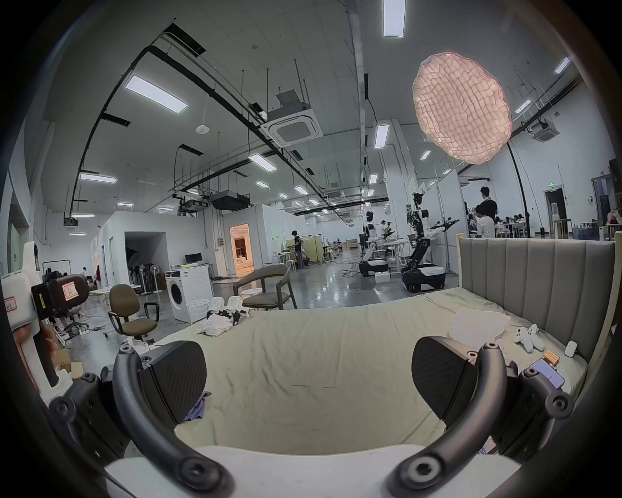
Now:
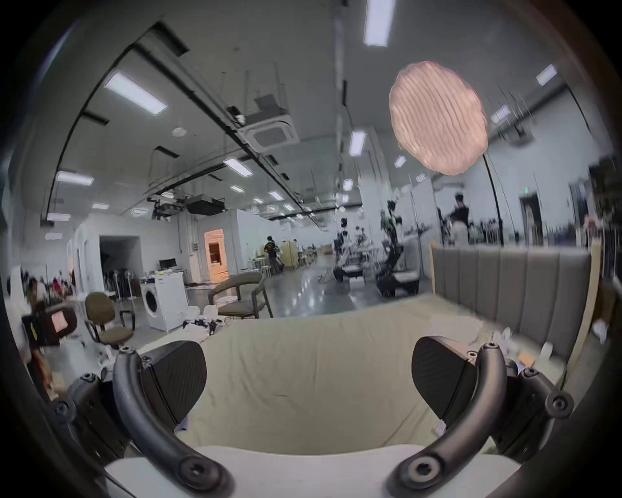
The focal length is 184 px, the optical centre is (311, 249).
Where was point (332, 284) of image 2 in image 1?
[358, 278]
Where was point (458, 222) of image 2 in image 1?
[485, 216]
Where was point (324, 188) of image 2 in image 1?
[349, 183]
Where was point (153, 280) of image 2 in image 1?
[178, 273]
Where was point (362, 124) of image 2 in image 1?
[386, 117]
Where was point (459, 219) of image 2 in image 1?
[486, 213]
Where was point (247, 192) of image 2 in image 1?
[272, 187]
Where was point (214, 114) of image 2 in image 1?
[236, 111]
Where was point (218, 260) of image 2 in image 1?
[243, 254]
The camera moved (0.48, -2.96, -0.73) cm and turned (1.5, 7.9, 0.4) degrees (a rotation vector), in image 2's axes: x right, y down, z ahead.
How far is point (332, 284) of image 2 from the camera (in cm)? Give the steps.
In image 1: (358, 278)
Lens distortion: small
Corrected for the turn = (358, 278) rotated by (-1.5, -7.9, -0.4) degrees = (332, 282)
Shift in y = 282 - 284 = -2 px, too small to triangulate
Depth by eye ≈ 450.6 cm
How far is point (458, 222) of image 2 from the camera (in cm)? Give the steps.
In image 1: (485, 216)
Lens distortion: too large to triangulate
Depth by eye ≈ 272.7 cm
